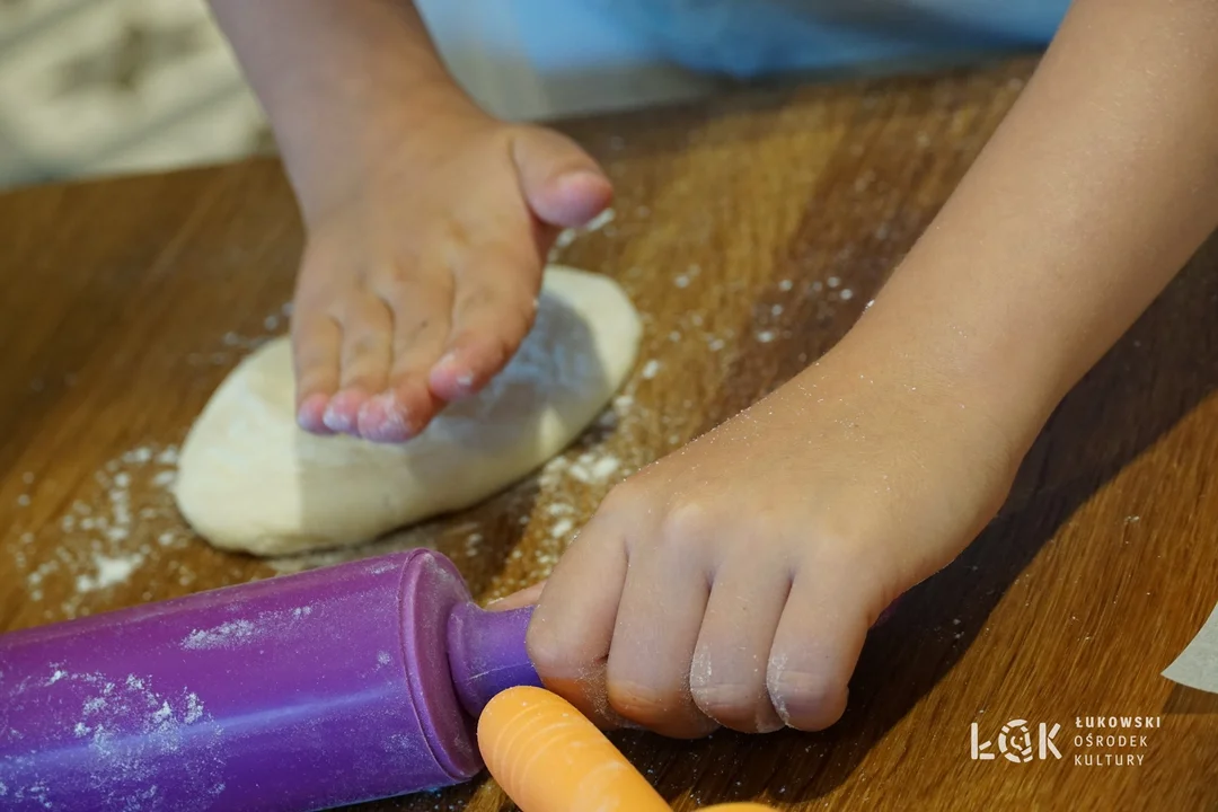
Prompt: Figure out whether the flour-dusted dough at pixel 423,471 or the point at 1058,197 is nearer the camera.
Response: point at 1058,197

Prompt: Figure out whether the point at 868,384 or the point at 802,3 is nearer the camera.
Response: point at 868,384

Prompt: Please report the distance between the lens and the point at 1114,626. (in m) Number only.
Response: 0.361

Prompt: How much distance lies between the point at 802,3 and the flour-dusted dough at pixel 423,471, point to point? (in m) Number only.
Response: 0.207

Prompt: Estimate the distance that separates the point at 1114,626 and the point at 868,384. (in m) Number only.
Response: 0.068

